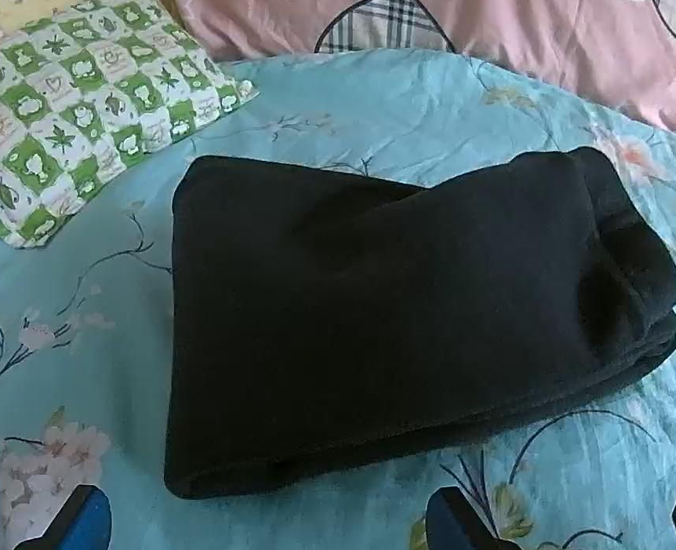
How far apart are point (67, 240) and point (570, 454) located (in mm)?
356

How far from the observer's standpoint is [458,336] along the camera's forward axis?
6.57 inches

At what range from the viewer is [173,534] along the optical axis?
15.1 cm

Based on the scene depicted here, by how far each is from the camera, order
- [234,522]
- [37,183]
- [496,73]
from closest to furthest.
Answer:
[234,522] → [37,183] → [496,73]

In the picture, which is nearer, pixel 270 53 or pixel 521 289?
pixel 521 289

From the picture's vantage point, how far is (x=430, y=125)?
1.569 ft

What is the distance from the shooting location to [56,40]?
1.293 ft

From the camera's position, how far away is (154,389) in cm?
21.1

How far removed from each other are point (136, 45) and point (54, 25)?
94 millimetres

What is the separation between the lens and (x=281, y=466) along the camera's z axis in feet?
0.510

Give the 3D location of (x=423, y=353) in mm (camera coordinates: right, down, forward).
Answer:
(30, 26, 162)

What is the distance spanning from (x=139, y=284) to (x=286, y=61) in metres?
0.407

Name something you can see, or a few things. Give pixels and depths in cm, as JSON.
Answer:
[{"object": "folded black pants", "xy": [396, 322], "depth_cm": 16.6}, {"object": "green checked pillow", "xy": [67, 110], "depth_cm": 37.9}]

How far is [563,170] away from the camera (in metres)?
0.223

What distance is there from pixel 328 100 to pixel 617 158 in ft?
1.069

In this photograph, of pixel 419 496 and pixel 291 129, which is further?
pixel 291 129

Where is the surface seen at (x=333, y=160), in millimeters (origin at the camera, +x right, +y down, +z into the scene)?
(-2, -101, 418)

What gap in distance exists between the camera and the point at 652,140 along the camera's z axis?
487 millimetres
